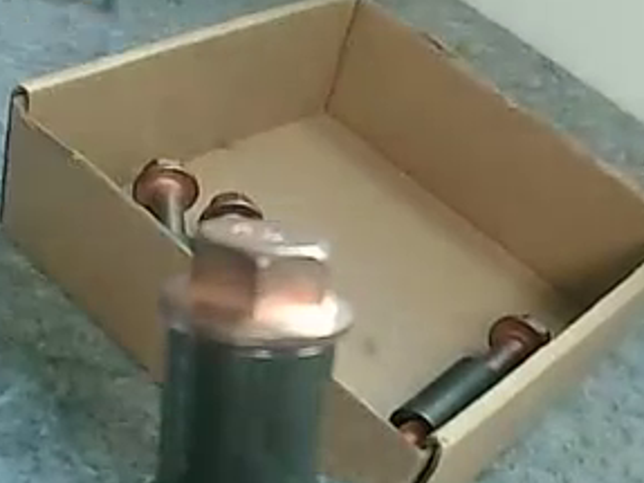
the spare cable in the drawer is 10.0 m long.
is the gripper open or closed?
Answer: can't tell, no jaws are clearly visible
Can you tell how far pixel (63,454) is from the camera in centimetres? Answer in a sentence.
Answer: From the lens, pixel (63,454) is about 24.6cm away.
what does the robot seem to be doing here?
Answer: it looks like it's moving bolts into or out of a cardboard box.
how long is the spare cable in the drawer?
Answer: the spare cable in the drawer is 10.0 m long.
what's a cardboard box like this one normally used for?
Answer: it's normally used for holding, storing or shipping things.
